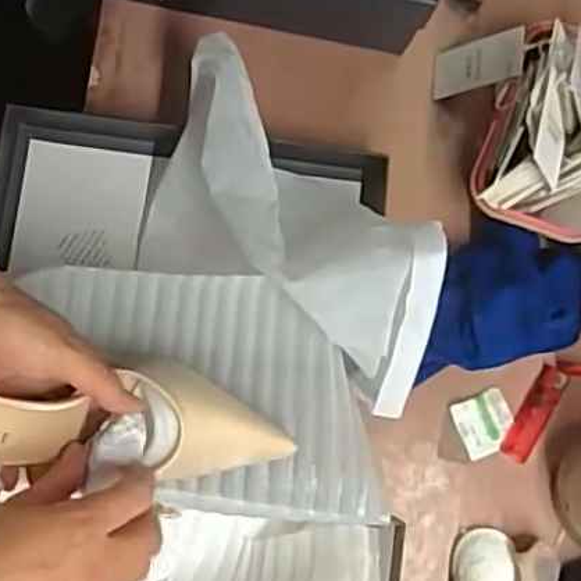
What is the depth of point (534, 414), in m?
0.617
